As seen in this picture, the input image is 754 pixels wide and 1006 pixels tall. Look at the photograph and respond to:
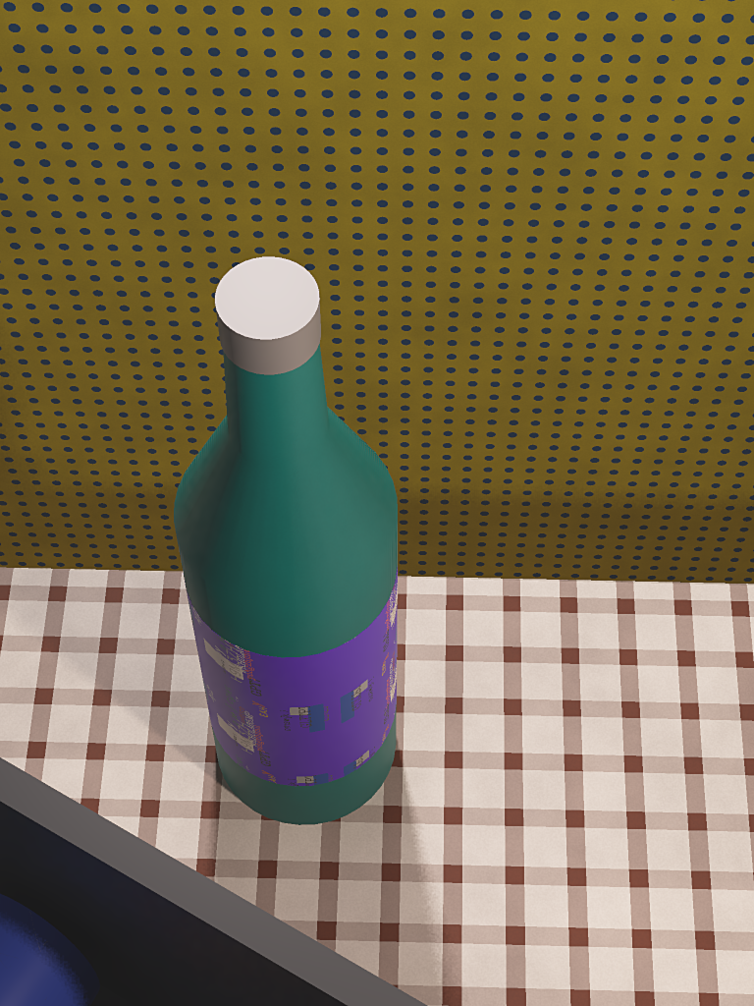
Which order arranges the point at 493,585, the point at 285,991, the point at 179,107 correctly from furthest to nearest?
the point at 179,107 → the point at 493,585 → the point at 285,991

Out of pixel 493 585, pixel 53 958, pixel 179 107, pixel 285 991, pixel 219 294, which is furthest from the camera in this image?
pixel 179 107

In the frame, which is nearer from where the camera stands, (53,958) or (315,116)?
(53,958)

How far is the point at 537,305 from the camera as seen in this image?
3.719 ft

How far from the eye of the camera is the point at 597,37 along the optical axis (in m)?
0.948

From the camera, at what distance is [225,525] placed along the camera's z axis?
0.606 metres

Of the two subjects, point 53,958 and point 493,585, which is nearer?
point 53,958

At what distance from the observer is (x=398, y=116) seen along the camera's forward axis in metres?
1.000

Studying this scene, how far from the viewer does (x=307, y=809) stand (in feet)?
2.498

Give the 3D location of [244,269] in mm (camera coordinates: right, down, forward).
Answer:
(-38, -68, 545)

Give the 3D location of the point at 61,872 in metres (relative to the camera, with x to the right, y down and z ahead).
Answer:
(-0.106, 0.124, 0.629)

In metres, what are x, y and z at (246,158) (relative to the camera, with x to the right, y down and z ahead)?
(-0.071, -0.189, 1.031)

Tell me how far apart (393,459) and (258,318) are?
74.7 cm

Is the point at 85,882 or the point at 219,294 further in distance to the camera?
the point at 85,882

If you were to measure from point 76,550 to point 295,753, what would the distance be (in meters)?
0.713

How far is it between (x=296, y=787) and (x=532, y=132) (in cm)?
42.4

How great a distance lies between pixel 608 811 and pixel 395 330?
0.455 m

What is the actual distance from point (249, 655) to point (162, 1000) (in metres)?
0.144

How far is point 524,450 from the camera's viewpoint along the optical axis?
126.8 cm

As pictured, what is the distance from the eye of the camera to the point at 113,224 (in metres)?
1.081

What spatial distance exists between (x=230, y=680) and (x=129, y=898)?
0.100 m

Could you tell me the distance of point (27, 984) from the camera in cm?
64.6

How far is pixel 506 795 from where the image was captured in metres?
0.782
